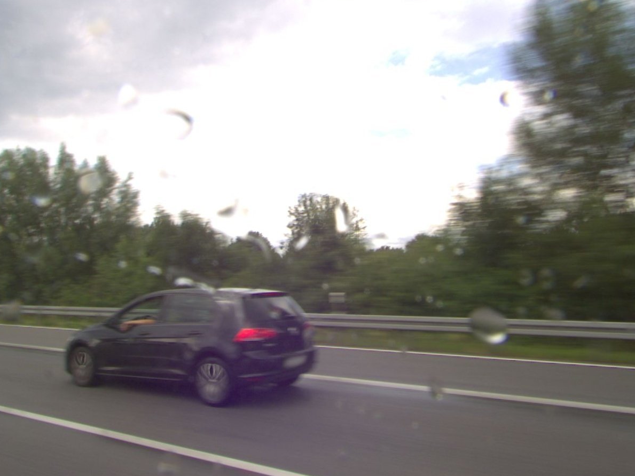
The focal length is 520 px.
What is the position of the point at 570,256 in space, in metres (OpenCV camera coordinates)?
(5.95, 0.45, 12.65)

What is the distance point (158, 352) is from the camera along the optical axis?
672cm

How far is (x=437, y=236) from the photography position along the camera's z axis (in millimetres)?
20582

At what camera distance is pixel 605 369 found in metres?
9.38

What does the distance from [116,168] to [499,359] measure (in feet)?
82.8

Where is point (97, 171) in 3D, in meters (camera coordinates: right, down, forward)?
(-12.81, -3.70, 30.34)

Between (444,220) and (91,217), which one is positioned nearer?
(444,220)

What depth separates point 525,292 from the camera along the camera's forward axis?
14601mm

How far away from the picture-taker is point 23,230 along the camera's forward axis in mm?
26067

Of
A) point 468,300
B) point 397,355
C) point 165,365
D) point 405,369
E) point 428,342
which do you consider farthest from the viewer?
point 468,300

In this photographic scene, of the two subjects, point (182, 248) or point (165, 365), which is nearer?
point (165, 365)

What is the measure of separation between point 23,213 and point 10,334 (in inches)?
555

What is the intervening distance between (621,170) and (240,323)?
477 inches

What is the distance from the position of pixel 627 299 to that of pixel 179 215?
626 inches

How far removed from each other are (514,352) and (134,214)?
24.0 meters

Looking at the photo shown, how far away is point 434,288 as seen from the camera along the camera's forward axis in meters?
15.5

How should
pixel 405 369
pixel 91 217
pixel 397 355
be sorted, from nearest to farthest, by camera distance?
pixel 405 369
pixel 397 355
pixel 91 217

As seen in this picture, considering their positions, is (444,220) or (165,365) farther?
(444,220)

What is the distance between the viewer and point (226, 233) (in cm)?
2279

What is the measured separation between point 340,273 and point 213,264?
6.05 meters

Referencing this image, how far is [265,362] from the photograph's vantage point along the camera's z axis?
5926 mm

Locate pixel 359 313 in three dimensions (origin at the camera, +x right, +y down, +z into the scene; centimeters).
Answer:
(120, 214, 1527)

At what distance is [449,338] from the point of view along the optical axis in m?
12.5
